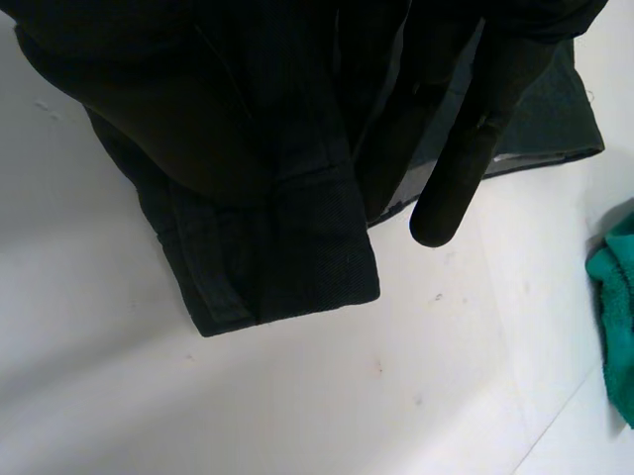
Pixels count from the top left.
How far back from the surface at <36, 135> is the surface at <606, 166> along the optical axis? (in inches) No need to be exact. Answer in a sentence. Answer: Relative to the surface at <36, 135>, the surface at <606, 166> is further back by 10 inches.
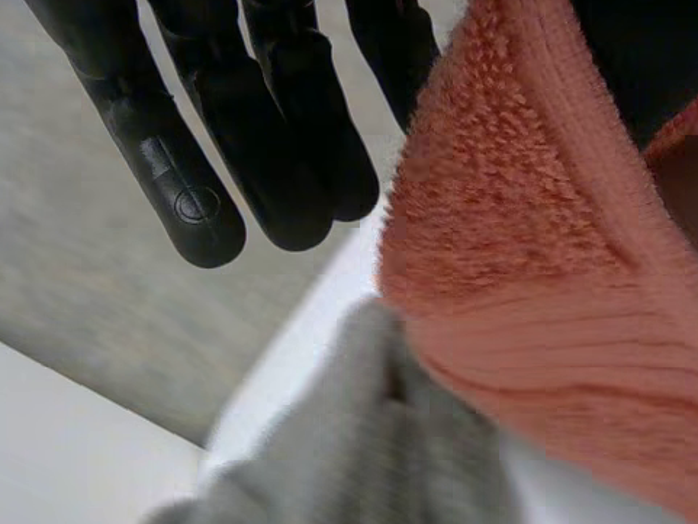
How far back from the grey cloth at <360, 484> is the surface at <31, 513> along the optical axis? (in inches) No need to be exact. Answer in a sentence. Answer: Relative to the grey cloth at <360, 484>, the surface at <31, 513> is further back by 8 inches.
